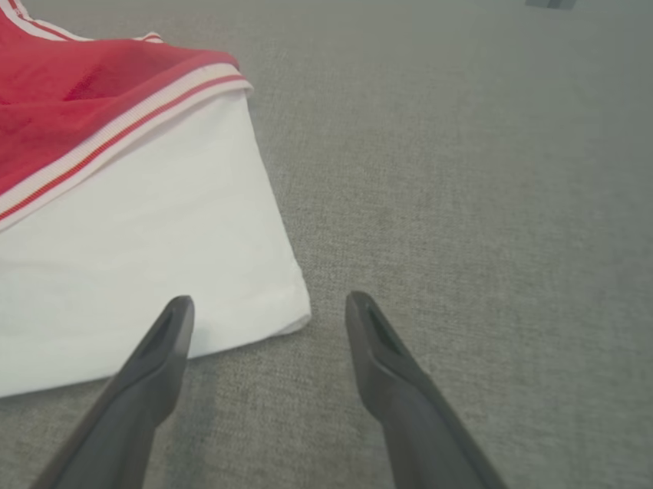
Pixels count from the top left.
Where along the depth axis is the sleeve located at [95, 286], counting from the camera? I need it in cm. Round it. 11 cm.
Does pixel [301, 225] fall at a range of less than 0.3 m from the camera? Yes.
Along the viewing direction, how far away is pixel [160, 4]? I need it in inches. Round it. 11 in.
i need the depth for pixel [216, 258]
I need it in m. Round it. 0.12 m.
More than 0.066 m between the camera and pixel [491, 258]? Yes.
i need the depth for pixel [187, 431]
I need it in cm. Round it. 10 cm.
